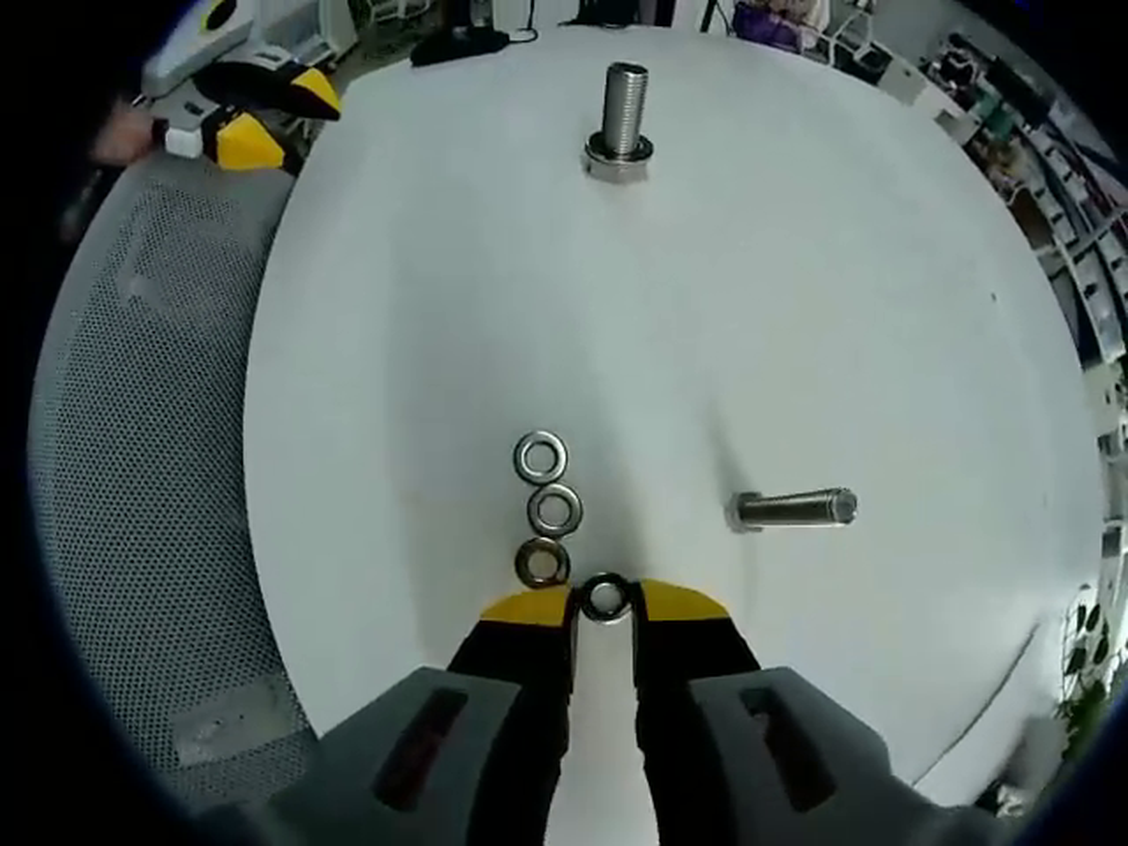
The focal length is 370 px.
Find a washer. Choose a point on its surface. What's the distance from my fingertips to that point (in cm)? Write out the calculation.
Where the fingertips would meet: pixel (620, 573), depth ~ 12.8 cm
Washer: pixel (538, 439), depth ~ 13.7 cm
Forward = object depth - fingertip depth = 13.7 - 12.8 = 0.9 cm
Right of the fingertips ~ -3.0 cm
Down from the fingertips ~ -4.8 cm
Total distance = sqrt(forward**2 + right**2 + down**2) = sqrt(0.9**2 + (-3.0)**2 + (-4.8)**2) = 5.7 cm
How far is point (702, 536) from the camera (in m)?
0.131
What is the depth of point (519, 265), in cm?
15.7
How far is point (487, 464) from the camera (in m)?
0.135
